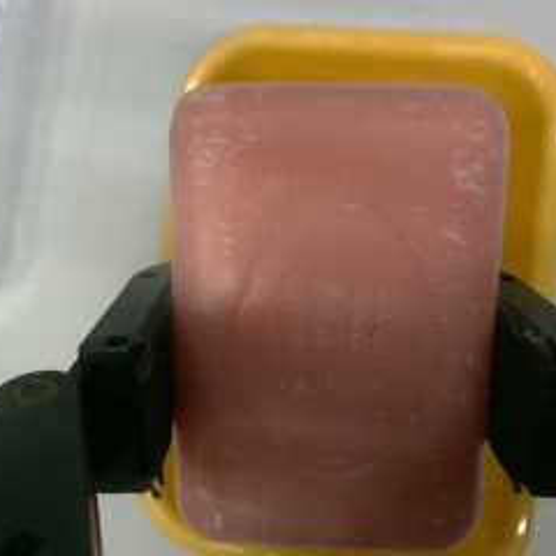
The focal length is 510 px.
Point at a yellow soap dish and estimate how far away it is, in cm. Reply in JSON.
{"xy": [545, 128], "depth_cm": 11.3}
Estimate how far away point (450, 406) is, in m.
0.07
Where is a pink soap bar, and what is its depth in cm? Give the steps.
Pixel: (337, 302)
Edge pixels: (174, 316), (494, 316)
Apparent span = 494 − 174 = 320 px
Physical span ≈ 4.5 cm
Distance = focal length × physical span / apparent span = 510 × 4.5 / 320 = 7.2 cm
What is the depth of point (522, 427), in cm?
6.7
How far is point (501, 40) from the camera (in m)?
0.12
